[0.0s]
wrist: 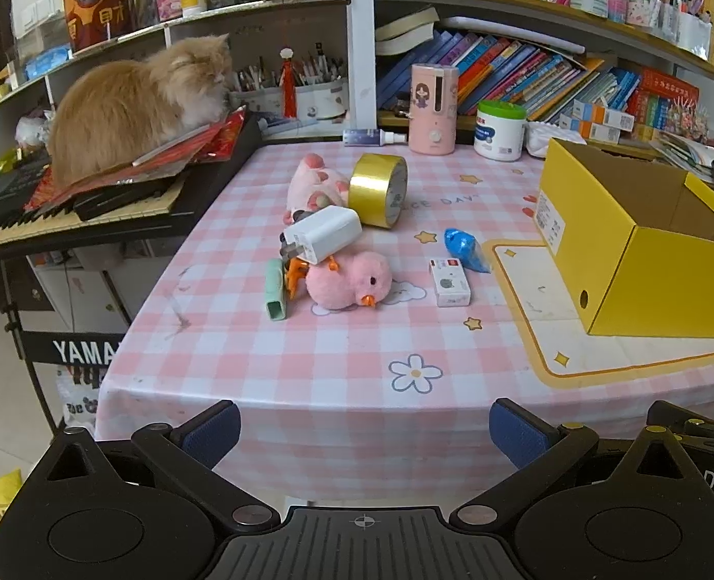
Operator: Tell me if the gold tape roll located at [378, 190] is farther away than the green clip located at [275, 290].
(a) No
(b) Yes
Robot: (b)
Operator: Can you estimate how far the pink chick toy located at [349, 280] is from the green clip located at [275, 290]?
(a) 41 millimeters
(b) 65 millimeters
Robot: (b)
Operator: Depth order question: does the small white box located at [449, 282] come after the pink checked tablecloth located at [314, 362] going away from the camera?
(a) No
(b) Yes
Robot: (b)
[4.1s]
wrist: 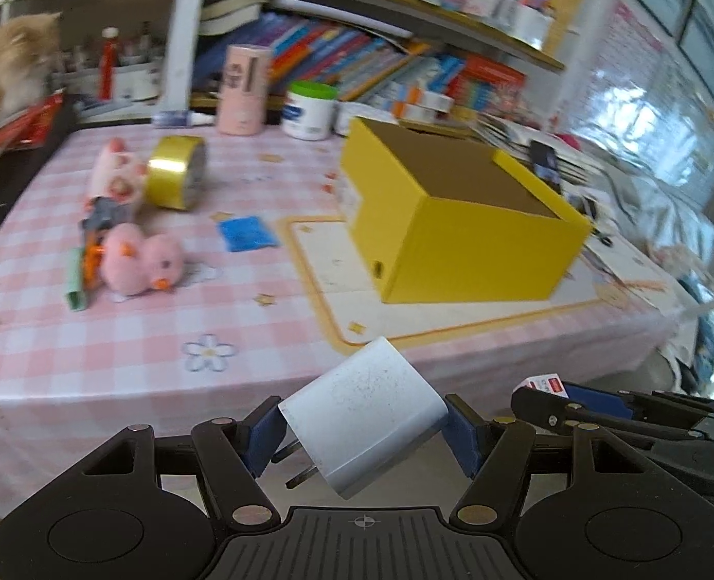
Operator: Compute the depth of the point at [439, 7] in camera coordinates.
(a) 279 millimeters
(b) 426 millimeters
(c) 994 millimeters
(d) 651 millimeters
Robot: (d)
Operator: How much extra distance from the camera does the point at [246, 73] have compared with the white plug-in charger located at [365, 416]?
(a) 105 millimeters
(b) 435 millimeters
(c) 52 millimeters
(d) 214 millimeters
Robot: (b)
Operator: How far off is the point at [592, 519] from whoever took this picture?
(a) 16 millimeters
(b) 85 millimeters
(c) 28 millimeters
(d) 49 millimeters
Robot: (d)
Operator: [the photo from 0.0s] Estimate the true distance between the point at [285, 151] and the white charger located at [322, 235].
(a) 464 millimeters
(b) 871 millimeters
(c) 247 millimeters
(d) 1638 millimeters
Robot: (a)
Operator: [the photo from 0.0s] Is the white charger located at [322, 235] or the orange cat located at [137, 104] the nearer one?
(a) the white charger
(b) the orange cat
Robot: (a)
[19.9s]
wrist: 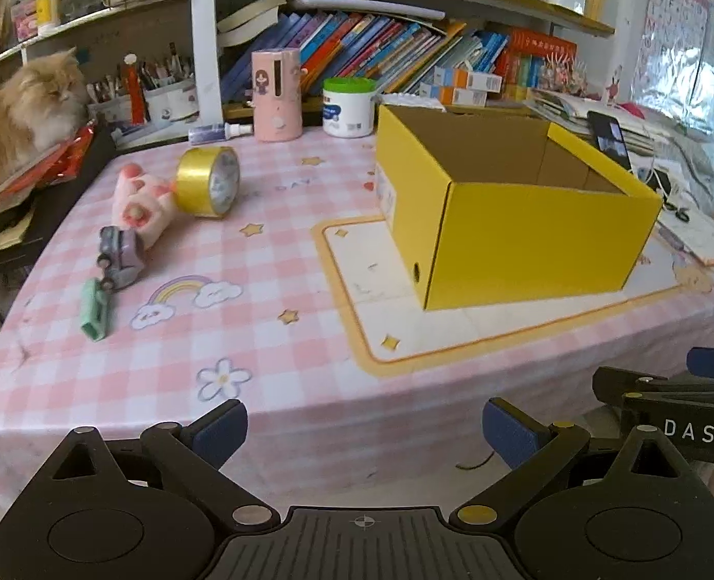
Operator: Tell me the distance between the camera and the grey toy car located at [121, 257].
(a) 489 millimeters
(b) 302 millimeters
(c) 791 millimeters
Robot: (b)
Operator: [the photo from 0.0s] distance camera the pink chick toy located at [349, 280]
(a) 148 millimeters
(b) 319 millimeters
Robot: (b)
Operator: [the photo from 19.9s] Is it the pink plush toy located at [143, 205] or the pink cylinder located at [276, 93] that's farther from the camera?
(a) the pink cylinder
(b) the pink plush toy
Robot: (a)
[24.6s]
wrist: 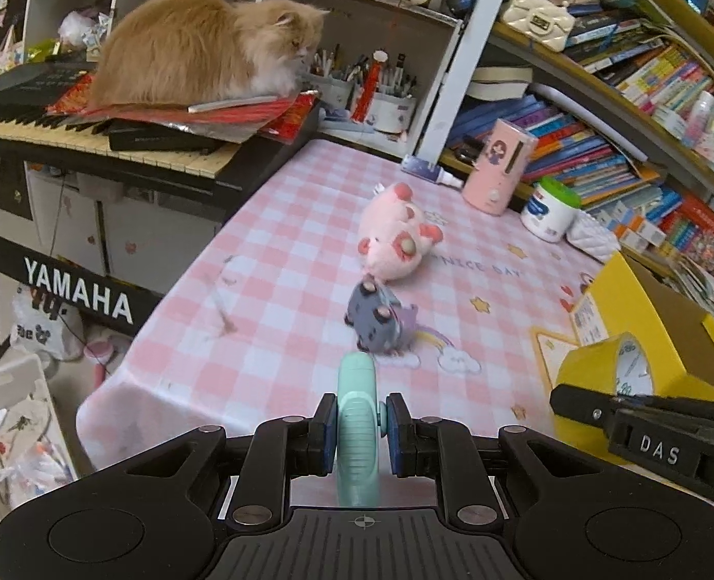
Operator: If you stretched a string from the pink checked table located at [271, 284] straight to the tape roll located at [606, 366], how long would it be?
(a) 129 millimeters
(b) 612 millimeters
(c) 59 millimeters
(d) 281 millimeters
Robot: (d)
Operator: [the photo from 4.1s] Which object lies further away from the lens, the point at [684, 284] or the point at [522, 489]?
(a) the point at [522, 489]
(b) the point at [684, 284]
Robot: (b)
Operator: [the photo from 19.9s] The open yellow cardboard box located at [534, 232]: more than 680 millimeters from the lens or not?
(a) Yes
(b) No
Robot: (b)
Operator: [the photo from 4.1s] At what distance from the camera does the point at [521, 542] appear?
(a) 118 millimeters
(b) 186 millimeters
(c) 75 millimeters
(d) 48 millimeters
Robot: (d)
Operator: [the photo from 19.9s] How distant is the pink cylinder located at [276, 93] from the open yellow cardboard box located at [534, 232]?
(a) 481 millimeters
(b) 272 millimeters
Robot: (a)
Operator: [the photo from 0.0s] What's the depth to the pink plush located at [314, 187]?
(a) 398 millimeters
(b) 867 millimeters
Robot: (a)
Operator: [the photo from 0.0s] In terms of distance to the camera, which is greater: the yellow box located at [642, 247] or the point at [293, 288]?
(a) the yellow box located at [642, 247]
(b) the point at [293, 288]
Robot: (b)
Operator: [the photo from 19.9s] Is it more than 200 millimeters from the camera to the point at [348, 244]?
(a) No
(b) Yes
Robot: (b)
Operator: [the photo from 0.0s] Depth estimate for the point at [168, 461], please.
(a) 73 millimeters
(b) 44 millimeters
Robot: (a)
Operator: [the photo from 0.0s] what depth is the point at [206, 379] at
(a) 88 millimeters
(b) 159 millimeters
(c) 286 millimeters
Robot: (c)
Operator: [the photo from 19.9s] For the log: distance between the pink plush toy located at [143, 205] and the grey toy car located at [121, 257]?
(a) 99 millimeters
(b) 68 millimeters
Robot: (b)
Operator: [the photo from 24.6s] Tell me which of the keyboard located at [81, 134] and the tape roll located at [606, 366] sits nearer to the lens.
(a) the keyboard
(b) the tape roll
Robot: (b)
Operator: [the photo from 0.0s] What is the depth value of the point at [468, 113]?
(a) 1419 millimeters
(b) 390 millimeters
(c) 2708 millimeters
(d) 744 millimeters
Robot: (d)
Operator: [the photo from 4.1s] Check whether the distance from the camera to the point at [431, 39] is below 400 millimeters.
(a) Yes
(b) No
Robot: (b)
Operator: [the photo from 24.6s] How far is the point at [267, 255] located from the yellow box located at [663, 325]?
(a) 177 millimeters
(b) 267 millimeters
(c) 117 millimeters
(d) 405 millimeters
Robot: (d)
